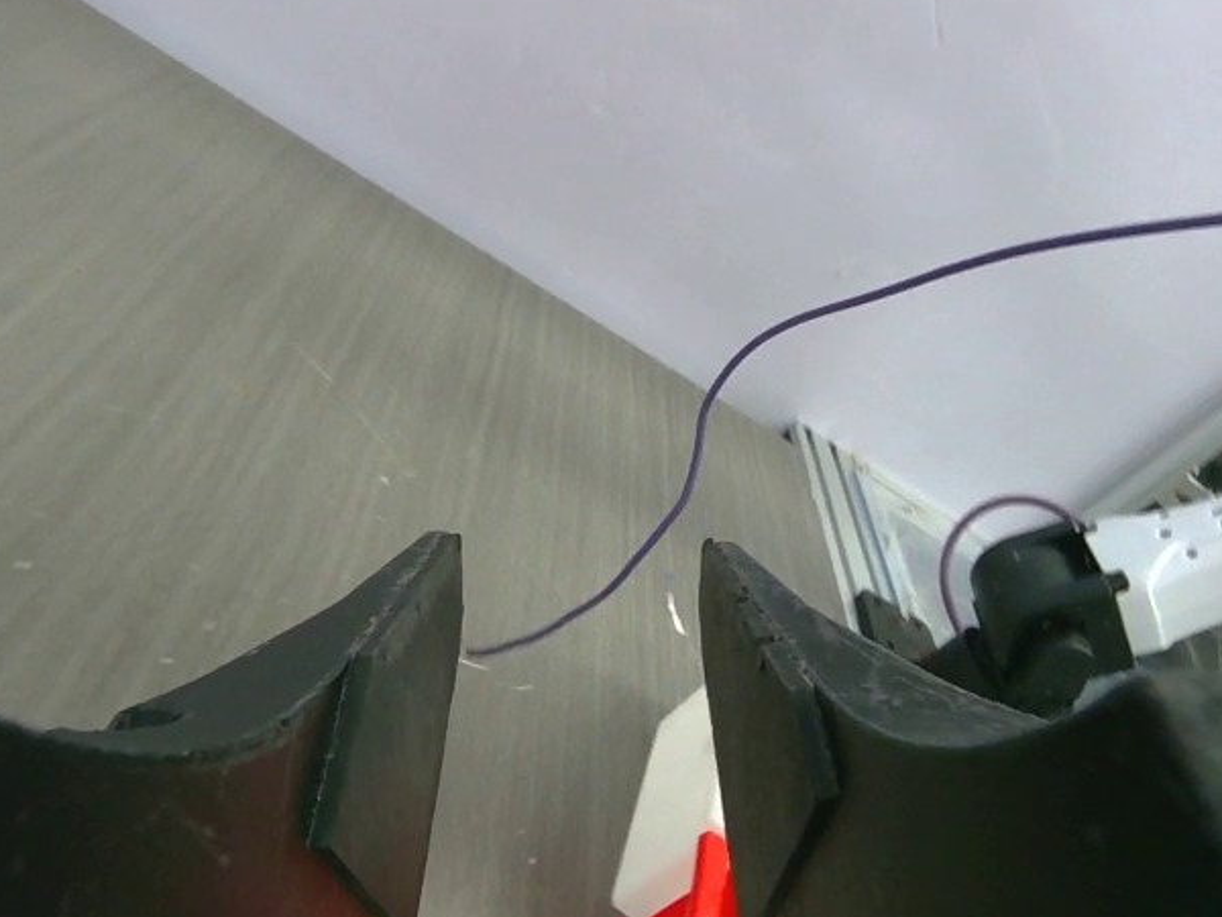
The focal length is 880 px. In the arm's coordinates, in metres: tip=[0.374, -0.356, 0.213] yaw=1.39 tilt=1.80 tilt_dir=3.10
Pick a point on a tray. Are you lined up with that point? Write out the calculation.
Tray: pixel (671, 830)
Spot straight below the gripper: below the picture
Offset right in the picture: about 0.133 m
Offset up in the picture: about 0.076 m
Picture right, in the arm's axes = (cos(yaw), sin(yaw)) = (cos(1.39), sin(1.39)) = (0.180, 0.984)
Picture up, in the arm's axes = (-sin(yaw), cos(yaw)) = (-0.984, 0.180)
Move = offset right * picture right + offset up * picture up = 0.133 * (0.180, 0.984) + 0.076 * (-0.984, 0.180) = (-0.051, 0.145) m
Goal = tip + move = (0.374, -0.356) + (-0.051, 0.145) = (0.323, -0.211) m
Distance to move = sqrt((-0.051)^2 + 0.145^2) = 0.154 m
Lined up (within 0.02 m)? 0.154 >= 0.02, so no
